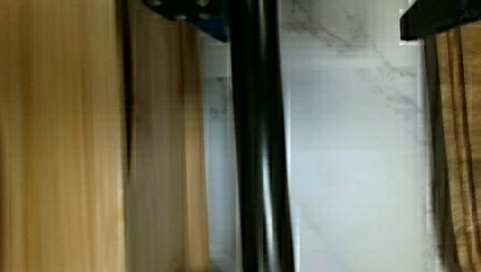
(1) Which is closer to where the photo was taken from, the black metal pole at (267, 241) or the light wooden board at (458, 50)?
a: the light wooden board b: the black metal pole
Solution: b
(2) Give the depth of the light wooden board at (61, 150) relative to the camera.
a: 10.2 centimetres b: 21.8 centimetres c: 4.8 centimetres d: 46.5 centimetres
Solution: a
